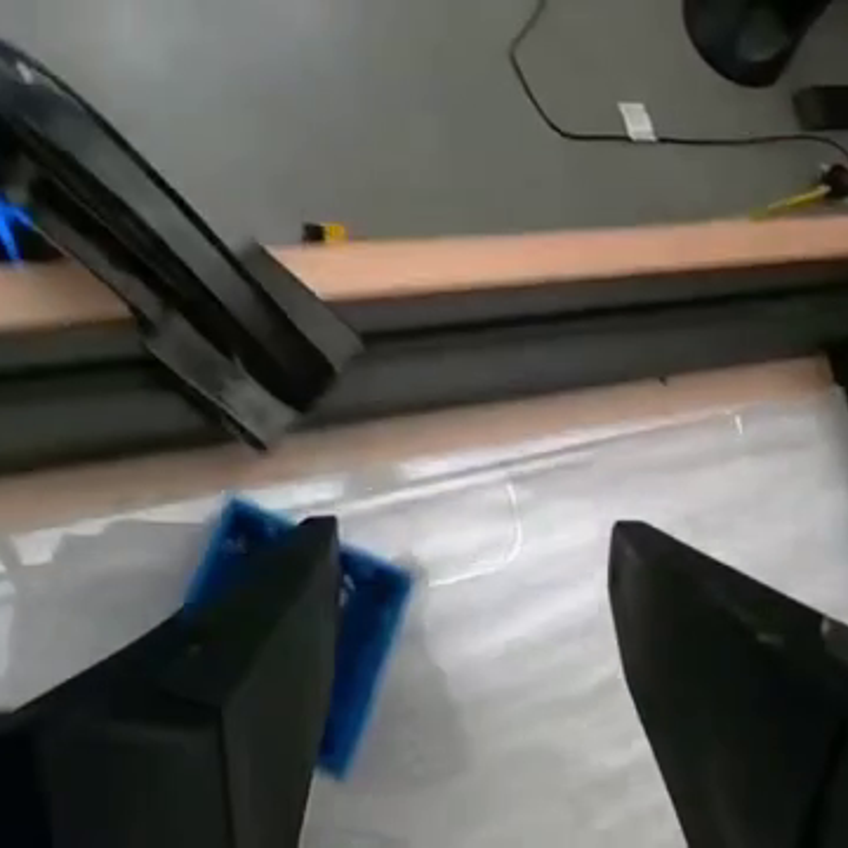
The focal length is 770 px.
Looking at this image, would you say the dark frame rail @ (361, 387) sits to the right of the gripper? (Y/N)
N
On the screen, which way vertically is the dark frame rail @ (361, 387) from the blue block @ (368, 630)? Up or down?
up
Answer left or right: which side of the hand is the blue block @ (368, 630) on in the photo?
left
